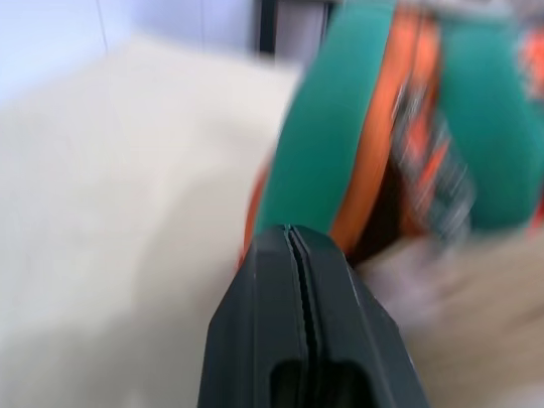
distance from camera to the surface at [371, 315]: 2.6 in
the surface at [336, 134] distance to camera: 4.3 in
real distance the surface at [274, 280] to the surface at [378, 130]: 2.5 in
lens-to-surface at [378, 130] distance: 4.4 in
